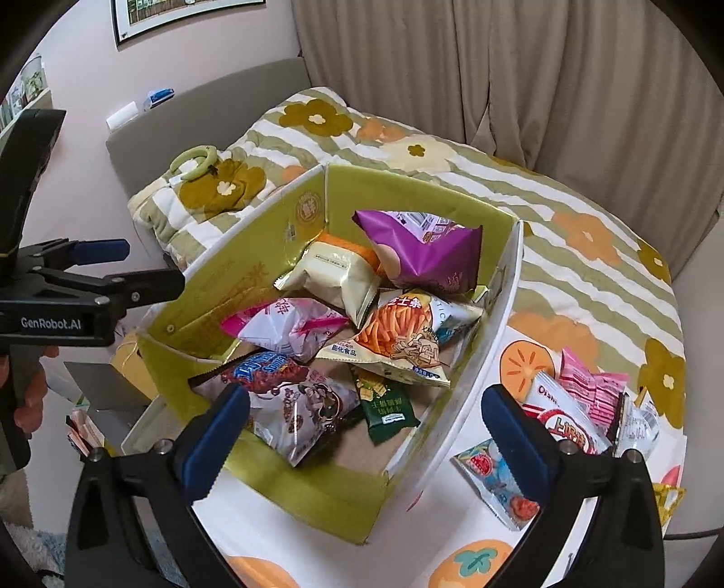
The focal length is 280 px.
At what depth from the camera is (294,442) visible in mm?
180

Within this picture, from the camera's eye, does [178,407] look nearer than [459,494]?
Yes

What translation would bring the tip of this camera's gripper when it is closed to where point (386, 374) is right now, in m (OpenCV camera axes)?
(0.020, 0.024, 0.117)

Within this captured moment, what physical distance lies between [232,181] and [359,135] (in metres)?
0.553

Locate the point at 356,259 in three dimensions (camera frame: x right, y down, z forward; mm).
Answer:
(-6, -53, 302)

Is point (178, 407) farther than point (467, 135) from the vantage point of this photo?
No

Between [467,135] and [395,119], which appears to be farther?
[395,119]

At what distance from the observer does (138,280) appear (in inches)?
4.12

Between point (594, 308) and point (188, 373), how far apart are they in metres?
0.836

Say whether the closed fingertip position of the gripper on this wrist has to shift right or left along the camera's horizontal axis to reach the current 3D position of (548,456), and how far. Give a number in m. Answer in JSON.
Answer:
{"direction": "right", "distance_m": 0.055}

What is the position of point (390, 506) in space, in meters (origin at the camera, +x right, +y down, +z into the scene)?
(0.016, 0.113, 0.128)

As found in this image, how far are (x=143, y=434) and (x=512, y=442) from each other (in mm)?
353

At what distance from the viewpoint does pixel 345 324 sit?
0.317 meters

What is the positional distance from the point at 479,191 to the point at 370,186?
2.228ft

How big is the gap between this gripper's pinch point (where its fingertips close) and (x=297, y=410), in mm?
90

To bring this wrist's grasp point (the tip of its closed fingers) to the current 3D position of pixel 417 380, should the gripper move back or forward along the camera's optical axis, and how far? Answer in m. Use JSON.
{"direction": "forward", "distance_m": 0.095}

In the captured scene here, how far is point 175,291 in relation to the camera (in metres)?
0.131

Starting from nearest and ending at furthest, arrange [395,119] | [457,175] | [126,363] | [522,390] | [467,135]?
1. [522,390]
2. [126,363]
3. [457,175]
4. [467,135]
5. [395,119]

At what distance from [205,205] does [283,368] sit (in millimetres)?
745

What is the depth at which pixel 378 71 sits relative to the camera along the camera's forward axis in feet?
3.298

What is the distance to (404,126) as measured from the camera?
112.6cm

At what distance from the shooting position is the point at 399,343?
22.5cm

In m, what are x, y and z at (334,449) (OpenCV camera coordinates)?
(-0.026, 0.134, 0.239)

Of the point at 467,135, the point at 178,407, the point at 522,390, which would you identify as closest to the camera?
the point at 178,407

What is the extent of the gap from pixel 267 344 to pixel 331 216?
198 millimetres

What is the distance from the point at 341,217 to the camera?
1.169ft

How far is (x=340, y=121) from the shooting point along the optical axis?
3.257 ft
